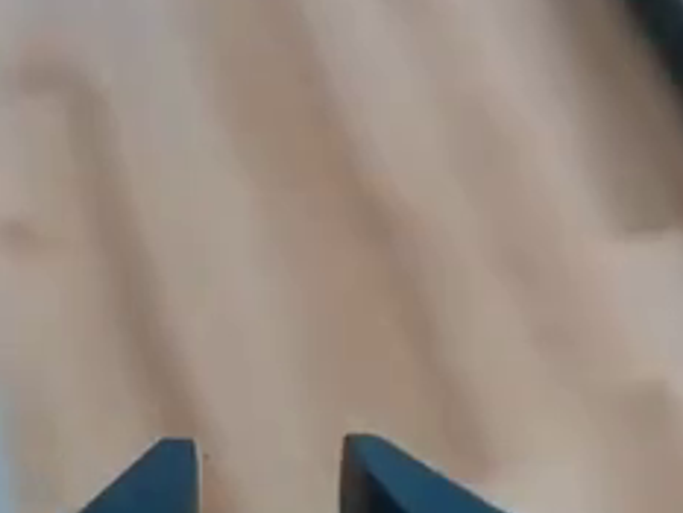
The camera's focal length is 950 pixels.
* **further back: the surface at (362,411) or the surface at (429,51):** The surface at (429,51).
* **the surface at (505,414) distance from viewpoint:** 0.362 meters.
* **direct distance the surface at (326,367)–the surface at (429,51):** 0.152 meters.
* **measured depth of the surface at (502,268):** 0.388 meters.
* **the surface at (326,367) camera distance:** 0.369 meters.
